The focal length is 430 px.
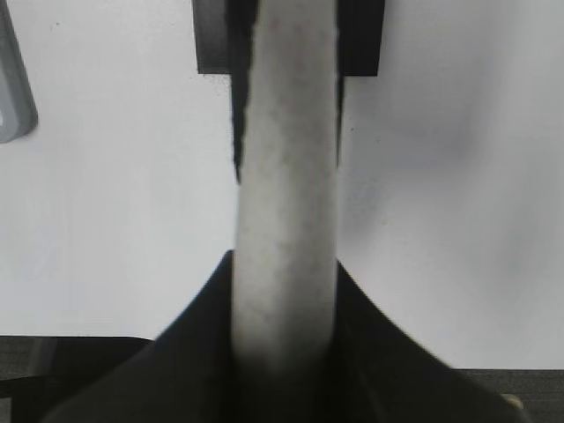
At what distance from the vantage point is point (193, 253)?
240mm

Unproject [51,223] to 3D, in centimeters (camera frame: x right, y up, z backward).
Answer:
(-12.3, -1.5, -23.1)

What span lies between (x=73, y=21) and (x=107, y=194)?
83 mm

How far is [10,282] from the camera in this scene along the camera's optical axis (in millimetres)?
252

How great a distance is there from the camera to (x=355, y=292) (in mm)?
92

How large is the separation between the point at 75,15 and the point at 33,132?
2.39 inches

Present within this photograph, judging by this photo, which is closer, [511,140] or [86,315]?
[511,140]

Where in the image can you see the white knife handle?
(286, 159)

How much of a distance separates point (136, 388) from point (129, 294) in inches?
8.25

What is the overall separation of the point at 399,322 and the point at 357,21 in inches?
6.91

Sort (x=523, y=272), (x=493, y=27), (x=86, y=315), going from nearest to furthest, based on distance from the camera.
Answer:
(x=493, y=27), (x=523, y=272), (x=86, y=315)

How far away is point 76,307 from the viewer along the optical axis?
0.261 metres

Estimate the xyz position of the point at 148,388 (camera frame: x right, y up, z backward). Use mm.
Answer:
(-19, -27, -60)

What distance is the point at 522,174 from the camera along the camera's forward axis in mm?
213

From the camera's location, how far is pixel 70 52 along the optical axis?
0.618 ft

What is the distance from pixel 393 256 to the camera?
23.8 centimetres

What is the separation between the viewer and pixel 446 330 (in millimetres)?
265

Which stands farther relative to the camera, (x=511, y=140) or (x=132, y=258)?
(x=132, y=258)
